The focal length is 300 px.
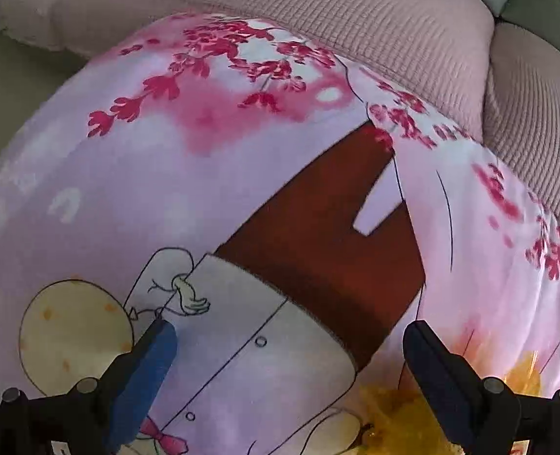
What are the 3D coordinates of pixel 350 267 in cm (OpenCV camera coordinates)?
(3.1, 1.7, 12.7)

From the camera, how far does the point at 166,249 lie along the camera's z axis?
0.403 ft

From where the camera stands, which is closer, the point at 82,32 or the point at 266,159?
the point at 266,159

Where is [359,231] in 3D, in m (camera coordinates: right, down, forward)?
(0.037, 0.002, 0.135)

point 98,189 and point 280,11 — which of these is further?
point 280,11

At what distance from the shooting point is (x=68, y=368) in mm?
98

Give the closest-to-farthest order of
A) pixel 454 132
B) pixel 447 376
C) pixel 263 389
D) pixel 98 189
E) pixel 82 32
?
pixel 447 376 < pixel 263 389 < pixel 98 189 < pixel 454 132 < pixel 82 32

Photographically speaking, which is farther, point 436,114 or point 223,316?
point 436,114

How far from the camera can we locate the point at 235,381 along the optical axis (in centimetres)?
10.5

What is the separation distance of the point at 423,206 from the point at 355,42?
0.17m

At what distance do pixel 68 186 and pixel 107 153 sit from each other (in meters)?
0.03

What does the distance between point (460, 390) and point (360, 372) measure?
5.6 cm

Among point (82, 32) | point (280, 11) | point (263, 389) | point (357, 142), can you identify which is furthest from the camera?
point (82, 32)

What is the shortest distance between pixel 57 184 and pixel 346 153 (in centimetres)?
15.9

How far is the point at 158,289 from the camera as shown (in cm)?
11.6

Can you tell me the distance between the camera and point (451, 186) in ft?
0.51

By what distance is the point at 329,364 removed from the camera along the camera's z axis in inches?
4.35

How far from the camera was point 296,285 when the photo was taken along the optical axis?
12.2 cm

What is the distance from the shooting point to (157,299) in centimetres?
11.4

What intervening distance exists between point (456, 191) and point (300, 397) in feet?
0.46

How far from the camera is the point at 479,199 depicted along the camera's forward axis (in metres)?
0.15

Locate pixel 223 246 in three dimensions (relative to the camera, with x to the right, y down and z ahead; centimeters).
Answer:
(-2.4, 0.8, 12.6)
